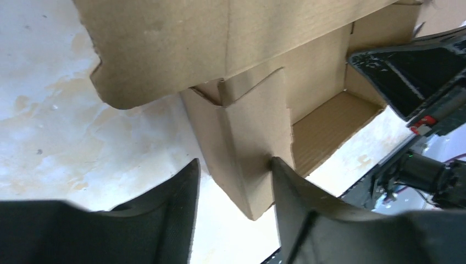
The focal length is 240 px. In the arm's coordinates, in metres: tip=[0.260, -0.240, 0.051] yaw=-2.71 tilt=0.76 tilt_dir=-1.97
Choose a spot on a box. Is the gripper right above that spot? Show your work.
Box: pixel (303, 94)
Spot straight below the gripper: (236, 162)
Offset right in the image ≈ 0.100 m
Offset up in the image ≈ 0.023 m
Image right, in the arm's axes = (cos(yaw), sin(yaw)) = (cos(-2.71), sin(-2.71)) = (-0.908, -0.418)
Image up, in the arm's axes = (-sin(yaw), cos(yaw)) = (0.418, -0.908)
Move = offset right * image right + offset up * image up = 0.100 * (-0.908, -0.418) + 0.023 * (0.418, -0.908) = (-0.081, -0.063) m
Goal = tip + move = (0.260, -0.240) + (-0.081, -0.063) = (0.179, -0.303) m
Distance to move = sqrt((-0.081)^2 + (-0.063)^2) = 0.103 m
Lined up (within 0.02 m)? 0.103 >= 0.02, so no
